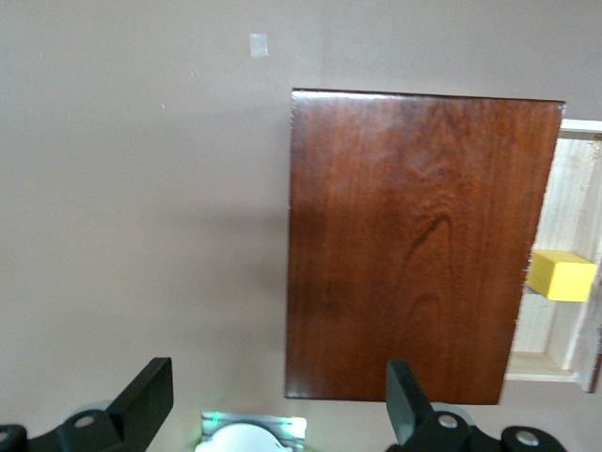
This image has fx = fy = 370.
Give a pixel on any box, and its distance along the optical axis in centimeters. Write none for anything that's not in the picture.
(413, 245), 37.6 cm
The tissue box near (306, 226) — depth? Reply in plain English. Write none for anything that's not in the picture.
none
